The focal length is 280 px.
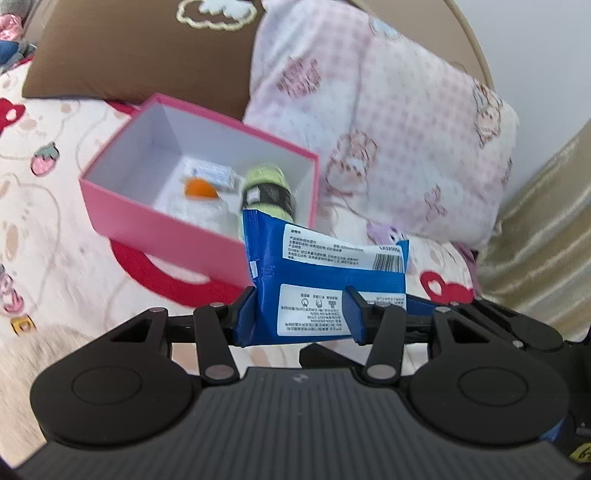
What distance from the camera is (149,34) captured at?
1.272ft

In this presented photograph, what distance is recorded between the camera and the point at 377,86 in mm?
446

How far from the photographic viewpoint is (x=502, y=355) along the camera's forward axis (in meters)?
0.062

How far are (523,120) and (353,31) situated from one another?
0.625m

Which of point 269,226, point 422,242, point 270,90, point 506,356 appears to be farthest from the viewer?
point 422,242

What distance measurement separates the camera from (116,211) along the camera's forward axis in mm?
272

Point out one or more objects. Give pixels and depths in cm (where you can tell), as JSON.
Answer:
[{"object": "green yarn ball", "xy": [268, 188], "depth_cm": 40.3}, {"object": "gold curtain", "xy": [547, 229]}, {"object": "orange ball", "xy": [200, 188], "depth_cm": 40.1}, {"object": "pink checked pillow", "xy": [388, 129], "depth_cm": 48.5}, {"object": "open pink box", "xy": [148, 211], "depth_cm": 26.4}]

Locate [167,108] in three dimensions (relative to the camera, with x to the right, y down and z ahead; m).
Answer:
(-0.212, -0.197, 0.382)

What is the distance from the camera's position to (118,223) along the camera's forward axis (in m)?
0.291

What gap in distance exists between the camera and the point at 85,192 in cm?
25.1

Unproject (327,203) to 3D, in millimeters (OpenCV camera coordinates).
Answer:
(57, -52, 536)

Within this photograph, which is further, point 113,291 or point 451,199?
point 451,199

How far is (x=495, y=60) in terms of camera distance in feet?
1.576

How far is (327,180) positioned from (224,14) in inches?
15.37

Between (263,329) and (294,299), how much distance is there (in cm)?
2.6

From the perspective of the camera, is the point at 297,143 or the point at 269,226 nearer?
the point at 269,226

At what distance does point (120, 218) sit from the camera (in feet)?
0.926

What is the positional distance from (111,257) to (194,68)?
0.377 meters
